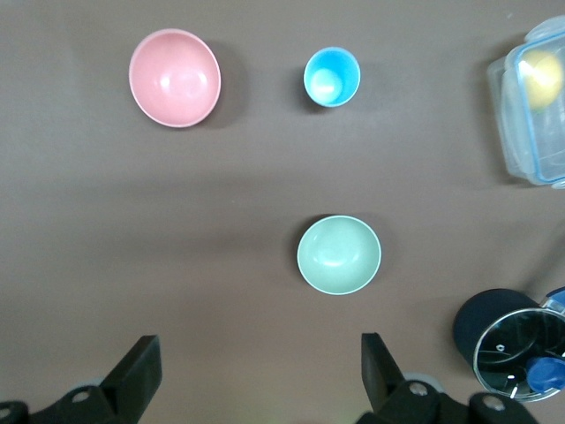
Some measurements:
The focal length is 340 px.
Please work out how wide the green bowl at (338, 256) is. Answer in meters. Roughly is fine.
0.14
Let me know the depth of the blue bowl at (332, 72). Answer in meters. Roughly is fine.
0.53
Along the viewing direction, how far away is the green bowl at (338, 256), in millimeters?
592
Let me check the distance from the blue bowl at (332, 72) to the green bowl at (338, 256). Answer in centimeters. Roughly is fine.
30
